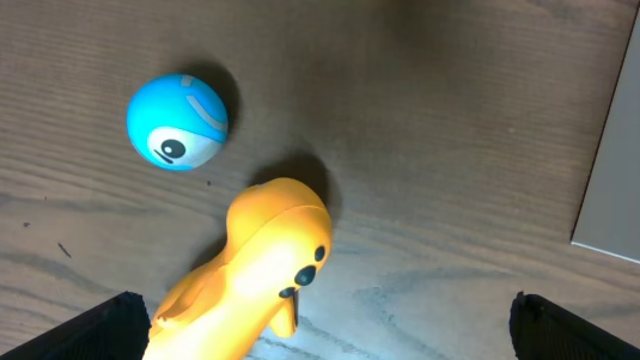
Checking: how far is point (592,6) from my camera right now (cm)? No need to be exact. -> Around 26 centimeters
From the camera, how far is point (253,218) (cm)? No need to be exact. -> Around 22 centimeters
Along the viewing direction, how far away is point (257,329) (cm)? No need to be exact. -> Around 22 centimeters
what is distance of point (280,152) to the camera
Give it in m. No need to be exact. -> Around 0.27 meters
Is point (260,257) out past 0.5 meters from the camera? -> No
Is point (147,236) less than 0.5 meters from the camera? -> Yes
